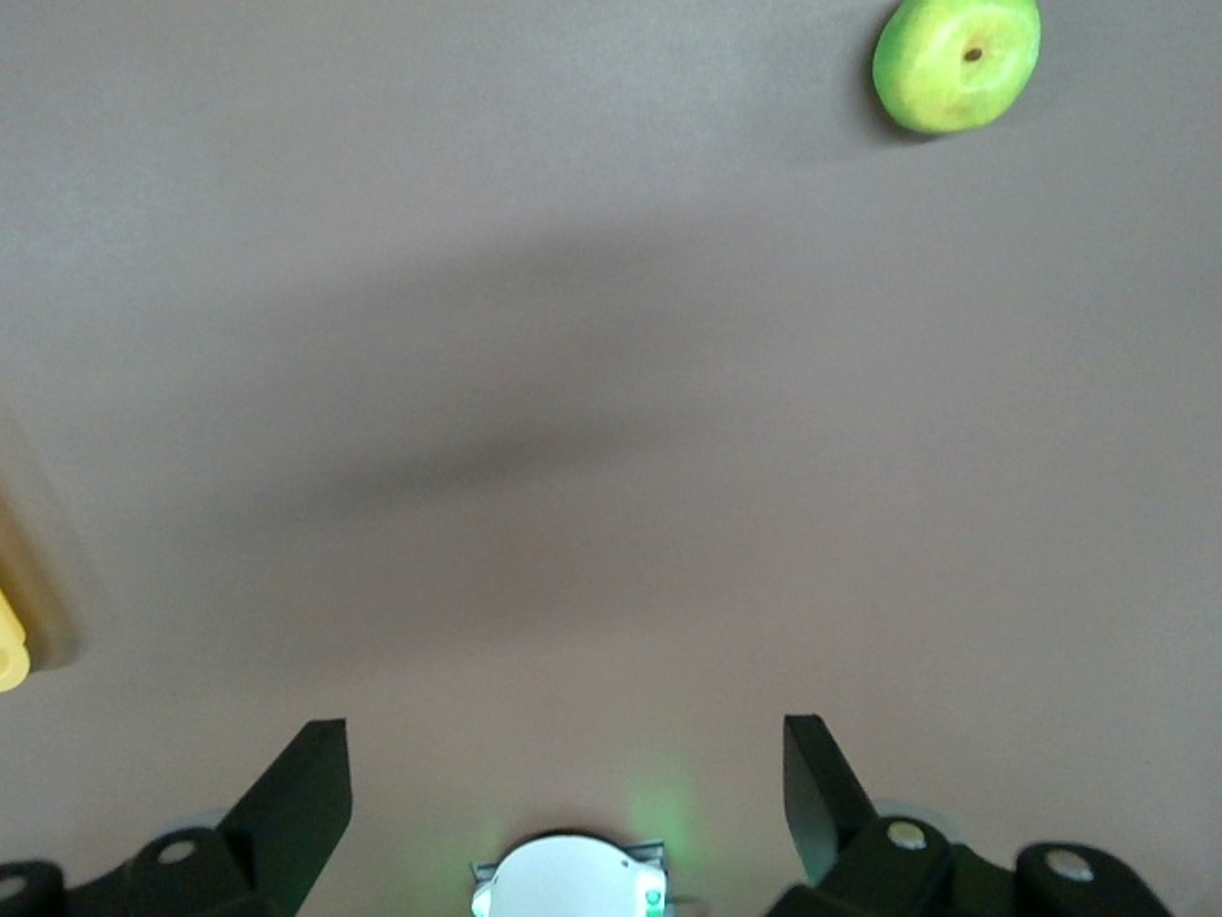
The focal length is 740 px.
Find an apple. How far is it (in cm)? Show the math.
Location: (951, 58)
Edges: (873, 66), (1033, 66)
Size in pixels = 1033 - 873 = 160 px
Physical size ~ 8.2 cm
Depth = focal length * physical size / size in pixels = 740 * 8.2 / 160 = 37.9 cm
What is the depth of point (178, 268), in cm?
48.7
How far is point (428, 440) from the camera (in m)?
0.535
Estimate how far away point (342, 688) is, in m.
0.623
